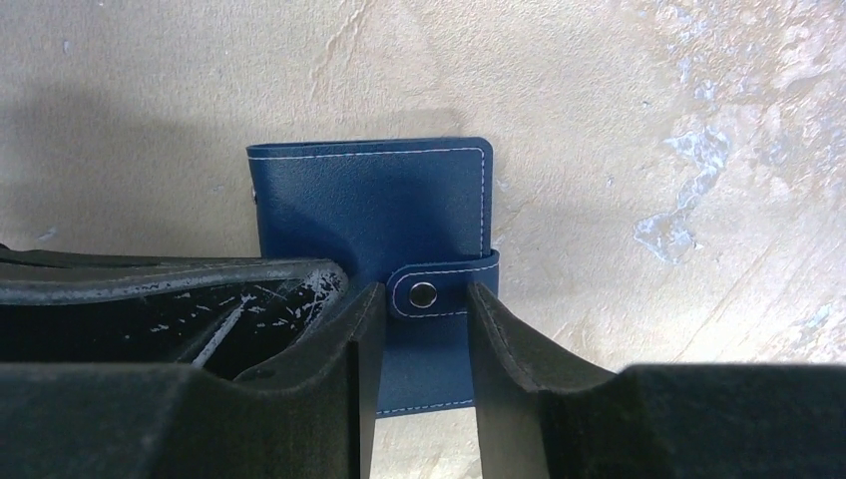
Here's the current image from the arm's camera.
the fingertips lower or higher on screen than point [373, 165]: lower
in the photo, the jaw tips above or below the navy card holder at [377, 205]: below
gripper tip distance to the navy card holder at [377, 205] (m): 0.034
